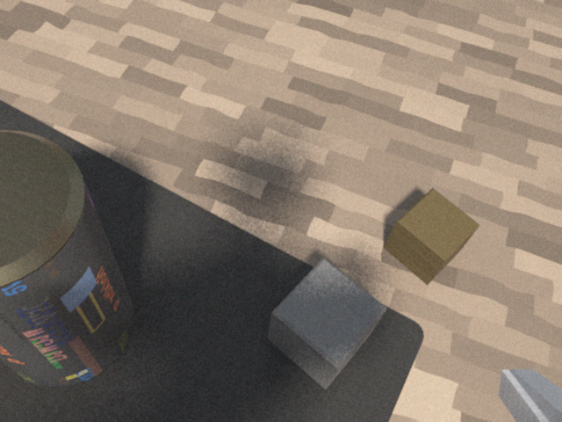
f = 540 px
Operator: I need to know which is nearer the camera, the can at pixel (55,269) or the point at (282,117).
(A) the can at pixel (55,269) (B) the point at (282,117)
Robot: A
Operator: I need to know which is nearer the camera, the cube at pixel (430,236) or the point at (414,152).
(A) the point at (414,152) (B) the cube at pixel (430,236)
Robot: B
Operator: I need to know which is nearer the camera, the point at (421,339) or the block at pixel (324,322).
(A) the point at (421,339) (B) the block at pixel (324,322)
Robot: B
